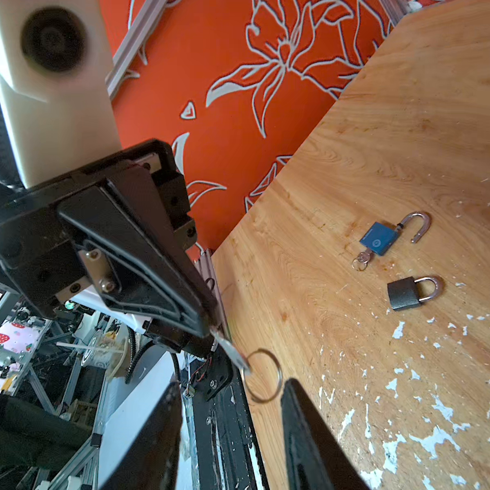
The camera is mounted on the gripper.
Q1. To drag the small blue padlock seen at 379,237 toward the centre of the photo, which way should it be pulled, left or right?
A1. left

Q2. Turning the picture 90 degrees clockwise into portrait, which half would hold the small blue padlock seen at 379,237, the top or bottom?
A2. bottom

